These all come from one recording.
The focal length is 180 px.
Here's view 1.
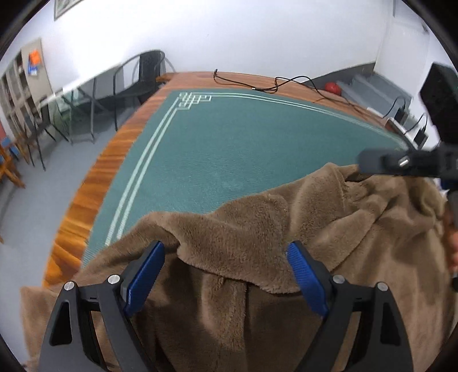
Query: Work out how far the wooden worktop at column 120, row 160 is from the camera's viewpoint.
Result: 217 millimeters
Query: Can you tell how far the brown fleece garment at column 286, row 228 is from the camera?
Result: 143 millimeters
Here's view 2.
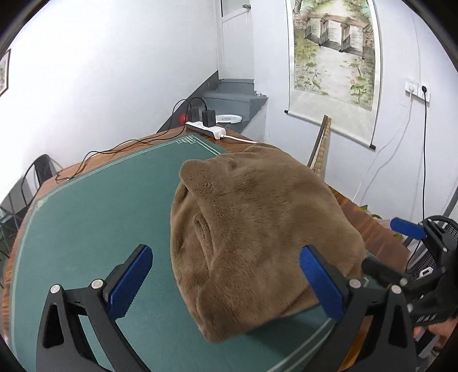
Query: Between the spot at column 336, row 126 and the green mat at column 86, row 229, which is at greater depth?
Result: The spot at column 336, row 126
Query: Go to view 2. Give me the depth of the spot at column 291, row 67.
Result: 1093 millimeters
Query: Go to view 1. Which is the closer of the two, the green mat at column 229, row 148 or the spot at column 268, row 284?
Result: The spot at column 268, row 284
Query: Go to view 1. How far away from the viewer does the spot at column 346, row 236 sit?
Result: 132 millimeters
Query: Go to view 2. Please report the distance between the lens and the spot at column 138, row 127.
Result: 1633 millimeters
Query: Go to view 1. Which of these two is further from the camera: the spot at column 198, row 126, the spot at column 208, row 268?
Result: The spot at column 198, row 126
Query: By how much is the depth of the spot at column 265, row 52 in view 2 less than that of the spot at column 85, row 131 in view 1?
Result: 330 millimeters
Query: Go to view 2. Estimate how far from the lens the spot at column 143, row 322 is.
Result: 177 millimeters
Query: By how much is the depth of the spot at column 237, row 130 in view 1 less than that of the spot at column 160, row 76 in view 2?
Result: 1151 millimeters
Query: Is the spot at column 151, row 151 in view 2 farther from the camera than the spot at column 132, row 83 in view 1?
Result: No
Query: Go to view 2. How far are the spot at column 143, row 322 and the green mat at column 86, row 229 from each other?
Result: 271 millimeters
